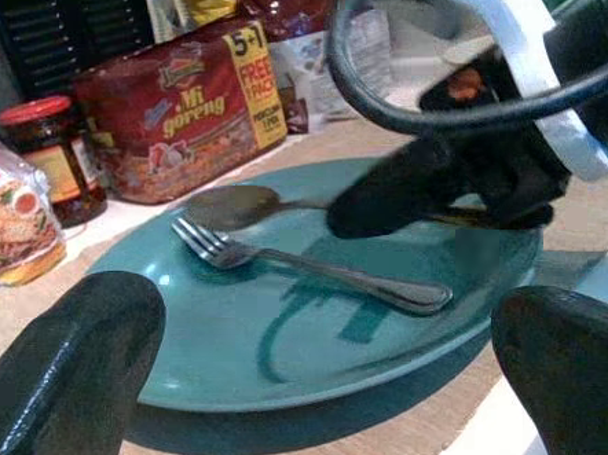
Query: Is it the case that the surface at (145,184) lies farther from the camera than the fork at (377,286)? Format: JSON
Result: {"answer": true}
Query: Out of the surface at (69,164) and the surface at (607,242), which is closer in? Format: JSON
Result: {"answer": "surface at (607,242)"}
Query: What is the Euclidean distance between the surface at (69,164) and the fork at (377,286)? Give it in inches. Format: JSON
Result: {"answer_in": 12.9}
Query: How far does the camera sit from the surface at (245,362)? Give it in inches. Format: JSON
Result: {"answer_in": 10.0}
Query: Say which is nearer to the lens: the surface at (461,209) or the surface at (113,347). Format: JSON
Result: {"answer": "surface at (113,347)"}
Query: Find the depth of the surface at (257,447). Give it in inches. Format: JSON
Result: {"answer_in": 8.4}
